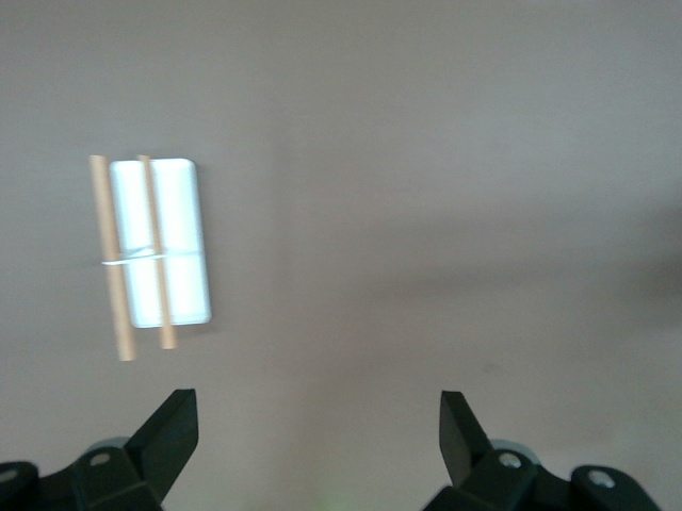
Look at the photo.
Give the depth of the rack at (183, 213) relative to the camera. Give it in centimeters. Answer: 58.7 cm from the camera.
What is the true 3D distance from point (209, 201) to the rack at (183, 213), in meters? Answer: ~0.039 m
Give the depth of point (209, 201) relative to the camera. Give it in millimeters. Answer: The camera is 598 mm from point (209, 201).
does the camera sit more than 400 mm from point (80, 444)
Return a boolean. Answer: True
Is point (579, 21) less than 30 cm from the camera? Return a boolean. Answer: False
